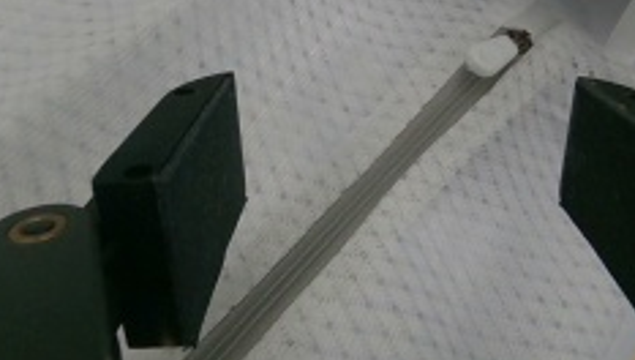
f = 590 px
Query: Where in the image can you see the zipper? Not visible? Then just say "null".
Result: column 333, row 227
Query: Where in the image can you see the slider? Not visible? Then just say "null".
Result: column 491, row 55
